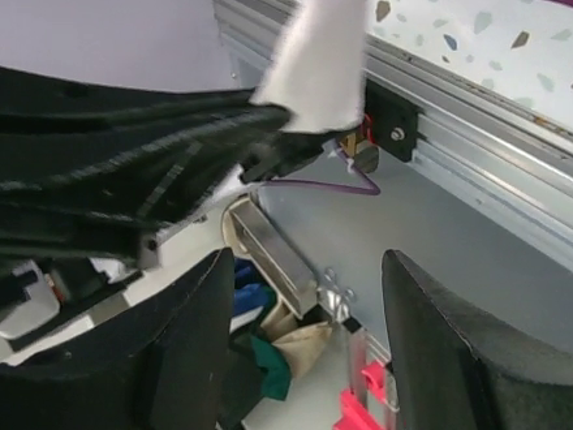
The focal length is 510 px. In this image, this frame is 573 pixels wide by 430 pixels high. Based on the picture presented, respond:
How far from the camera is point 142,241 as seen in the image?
23.6 cm

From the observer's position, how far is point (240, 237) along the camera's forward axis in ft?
3.650

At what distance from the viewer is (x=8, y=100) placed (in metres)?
0.185

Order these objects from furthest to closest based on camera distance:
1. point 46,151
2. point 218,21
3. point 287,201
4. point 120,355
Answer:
point 287,201
point 218,21
point 46,151
point 120,355

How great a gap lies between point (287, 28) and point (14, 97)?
1.503 feet

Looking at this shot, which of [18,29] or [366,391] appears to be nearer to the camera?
[18,29]

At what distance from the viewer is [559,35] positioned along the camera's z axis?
12.73 inches

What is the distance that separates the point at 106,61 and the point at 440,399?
2.265ft

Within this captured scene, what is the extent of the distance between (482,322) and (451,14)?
36.2cm

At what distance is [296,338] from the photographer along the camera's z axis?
2.043 meters

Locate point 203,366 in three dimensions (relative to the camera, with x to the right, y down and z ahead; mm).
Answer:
(-16, 30, 104)

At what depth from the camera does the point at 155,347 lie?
0.256ft

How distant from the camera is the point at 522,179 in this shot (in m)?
0.415

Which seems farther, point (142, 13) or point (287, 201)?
point (287, 201)

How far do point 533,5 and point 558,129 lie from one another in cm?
9.2

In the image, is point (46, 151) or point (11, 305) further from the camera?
point (11, 305)

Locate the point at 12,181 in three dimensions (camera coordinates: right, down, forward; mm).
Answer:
(-93, -11, 178)

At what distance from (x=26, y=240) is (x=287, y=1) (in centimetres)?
47.0

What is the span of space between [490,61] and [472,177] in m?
0.119

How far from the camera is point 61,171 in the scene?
0.184 metres

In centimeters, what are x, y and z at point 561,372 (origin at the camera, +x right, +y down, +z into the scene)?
(2.2, 1.3, 4.1)

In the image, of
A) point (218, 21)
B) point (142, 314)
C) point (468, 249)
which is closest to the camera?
point (142, 314)

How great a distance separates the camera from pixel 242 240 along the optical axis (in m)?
1.103
